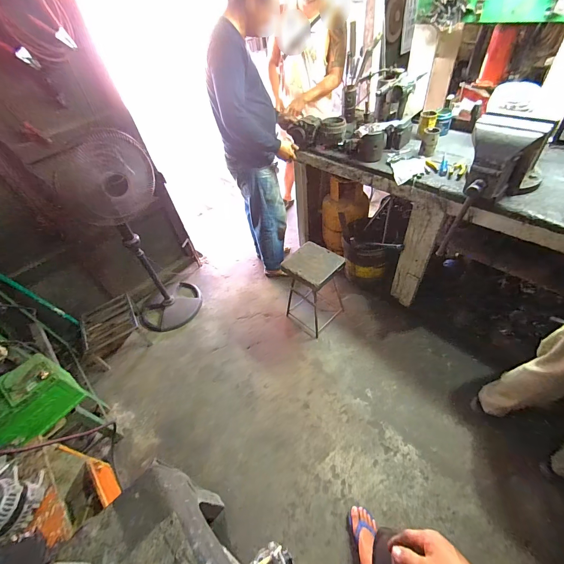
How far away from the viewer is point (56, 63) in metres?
1.229

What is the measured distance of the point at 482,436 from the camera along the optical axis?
4.437 feet

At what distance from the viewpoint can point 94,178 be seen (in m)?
1.464

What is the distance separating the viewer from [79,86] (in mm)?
1311

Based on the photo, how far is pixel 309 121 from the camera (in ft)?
5.235

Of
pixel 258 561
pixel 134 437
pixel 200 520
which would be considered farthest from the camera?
pixel 134 437

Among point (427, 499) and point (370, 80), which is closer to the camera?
point (427, 499)

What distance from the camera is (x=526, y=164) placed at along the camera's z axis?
1.095 meters

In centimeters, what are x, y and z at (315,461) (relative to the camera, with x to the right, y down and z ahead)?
(15.6, 83.4, 135.4)

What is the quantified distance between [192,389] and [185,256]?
1.011 m

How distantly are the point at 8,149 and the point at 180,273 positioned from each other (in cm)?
118.5

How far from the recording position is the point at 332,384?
63.57 inches

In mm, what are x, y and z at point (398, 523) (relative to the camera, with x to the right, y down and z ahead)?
(465, 961, 1161)

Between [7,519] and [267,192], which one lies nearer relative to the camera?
[7,519]

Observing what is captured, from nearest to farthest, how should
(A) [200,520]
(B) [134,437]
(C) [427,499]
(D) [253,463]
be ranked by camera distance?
(A) [200,520]
(C) [427,499]
(D) [253,463]
(B) [134,437]

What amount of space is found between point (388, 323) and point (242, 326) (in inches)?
38.04

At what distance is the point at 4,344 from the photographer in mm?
1080

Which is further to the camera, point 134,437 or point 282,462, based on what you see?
point 134,437

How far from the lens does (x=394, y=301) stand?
1.930 metres

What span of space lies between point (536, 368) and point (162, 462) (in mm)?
1302

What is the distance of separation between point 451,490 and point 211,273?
1.969 meters

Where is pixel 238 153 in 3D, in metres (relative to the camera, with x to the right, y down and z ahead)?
(-0.229, -0.672, 1.524)

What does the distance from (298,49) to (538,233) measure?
1713 millimetres
